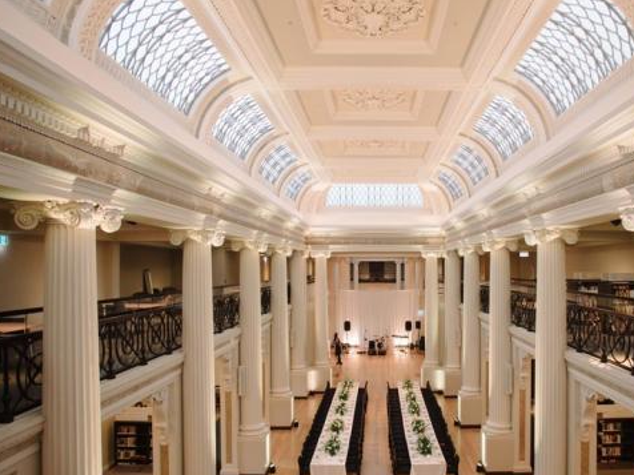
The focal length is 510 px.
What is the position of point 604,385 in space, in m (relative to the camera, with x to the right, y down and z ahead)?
(4.11, 2.12, 6.70)

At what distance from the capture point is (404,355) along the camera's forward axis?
27.8 metres

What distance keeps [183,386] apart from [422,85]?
628cm

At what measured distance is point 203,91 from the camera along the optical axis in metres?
7.77

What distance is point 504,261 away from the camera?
11.5 metres

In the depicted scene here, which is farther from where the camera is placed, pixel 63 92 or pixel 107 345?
pixel 107 345

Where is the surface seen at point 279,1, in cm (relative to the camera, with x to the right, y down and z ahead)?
(-40, -266, 596)

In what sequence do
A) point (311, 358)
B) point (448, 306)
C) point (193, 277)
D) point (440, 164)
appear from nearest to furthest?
point (193, 277) < point (440, 164) < point (448, 306) < point (311, 358)

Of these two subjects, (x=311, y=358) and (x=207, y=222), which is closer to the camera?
(x=207, y=222)

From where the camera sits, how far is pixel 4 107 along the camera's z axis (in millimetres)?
4125

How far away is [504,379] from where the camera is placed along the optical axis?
37.7 ft

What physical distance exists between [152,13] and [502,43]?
4.11 meters

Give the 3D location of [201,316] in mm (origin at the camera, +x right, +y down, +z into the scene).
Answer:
(-1910, 1343, 8868)

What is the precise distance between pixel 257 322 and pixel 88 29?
8478 millimetres

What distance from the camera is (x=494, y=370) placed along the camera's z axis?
457 inches

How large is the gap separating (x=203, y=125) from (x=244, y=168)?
9.86ft

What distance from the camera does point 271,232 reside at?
13831 millimetres

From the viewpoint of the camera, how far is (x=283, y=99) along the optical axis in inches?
357

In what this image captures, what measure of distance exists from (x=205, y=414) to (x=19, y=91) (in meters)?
6.18

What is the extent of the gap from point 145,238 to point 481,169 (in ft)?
27.4

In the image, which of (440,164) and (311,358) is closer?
(440,164)

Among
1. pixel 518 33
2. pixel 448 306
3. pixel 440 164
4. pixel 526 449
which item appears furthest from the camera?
pixel 448 306

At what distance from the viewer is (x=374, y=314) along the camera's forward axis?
30.3 metres
